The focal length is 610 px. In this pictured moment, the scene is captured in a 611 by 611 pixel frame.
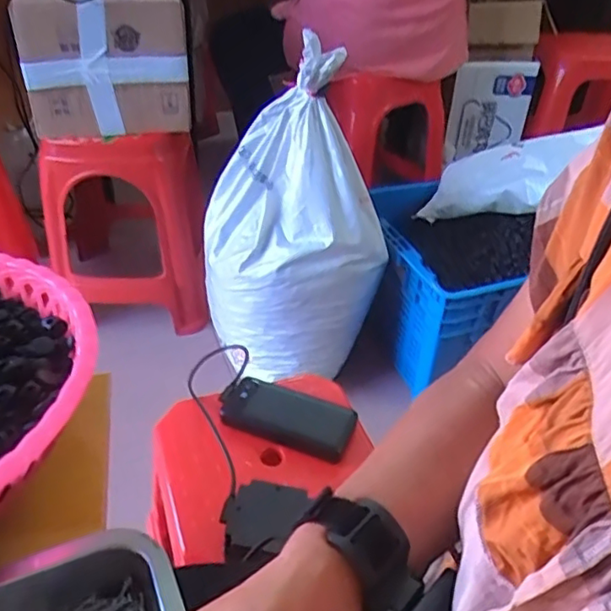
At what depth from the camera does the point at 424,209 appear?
137.5cm

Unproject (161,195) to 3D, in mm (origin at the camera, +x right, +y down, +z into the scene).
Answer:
(-309, -236, 1315)

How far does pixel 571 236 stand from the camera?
0.292 metres

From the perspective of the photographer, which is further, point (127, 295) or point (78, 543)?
point (127, 295)

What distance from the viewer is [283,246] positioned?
108.7cm

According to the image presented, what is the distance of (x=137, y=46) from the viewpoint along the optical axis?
1.147 metres

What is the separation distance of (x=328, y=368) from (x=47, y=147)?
708 mm

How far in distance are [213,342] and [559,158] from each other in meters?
0.883

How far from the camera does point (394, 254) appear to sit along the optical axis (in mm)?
1175

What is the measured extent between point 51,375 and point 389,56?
1297 mm

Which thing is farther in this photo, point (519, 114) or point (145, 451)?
point (519, 114)

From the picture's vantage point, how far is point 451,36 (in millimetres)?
1550

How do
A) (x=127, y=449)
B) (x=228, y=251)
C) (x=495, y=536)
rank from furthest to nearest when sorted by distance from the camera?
(x=127, y=449)
(x=228, y=251)
(x=495, y=536)

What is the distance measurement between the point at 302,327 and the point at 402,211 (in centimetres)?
44.0

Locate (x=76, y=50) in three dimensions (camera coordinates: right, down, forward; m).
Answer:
(-0.400, -0.446, 1.071)

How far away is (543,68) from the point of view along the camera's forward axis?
5.980 feet

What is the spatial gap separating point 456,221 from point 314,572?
46.07 inches

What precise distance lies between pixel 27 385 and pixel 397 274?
888 millimetres

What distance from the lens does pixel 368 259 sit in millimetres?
1112

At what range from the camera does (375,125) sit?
5.236 ft

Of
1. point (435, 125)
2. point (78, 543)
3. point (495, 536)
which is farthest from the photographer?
point (435, 125)

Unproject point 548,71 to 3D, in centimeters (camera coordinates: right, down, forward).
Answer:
(72.9, -70.1, 183.6)
